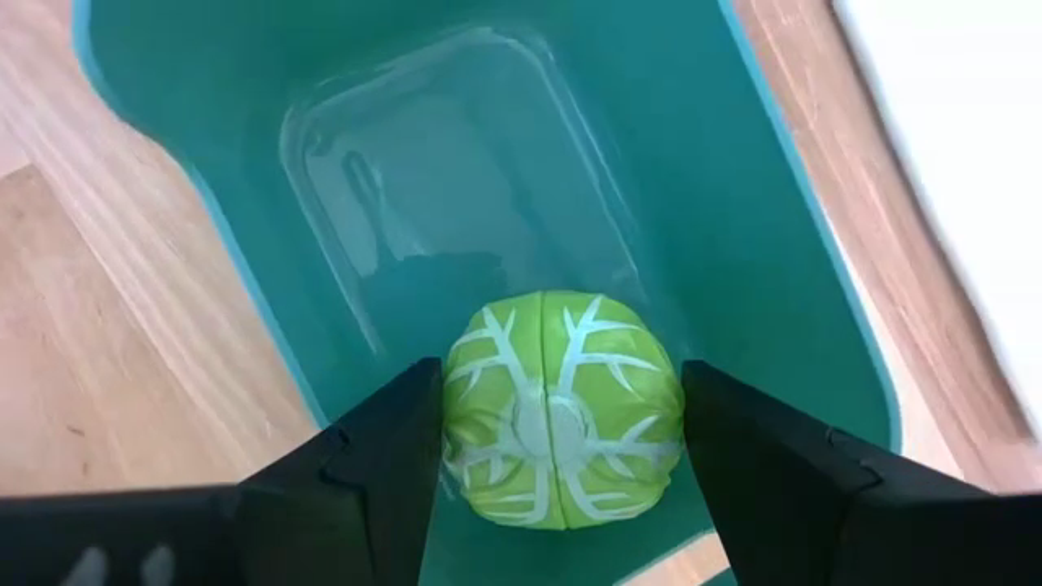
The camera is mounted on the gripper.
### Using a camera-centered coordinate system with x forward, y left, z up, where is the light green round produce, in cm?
(8.6, -0.6, -1.5)

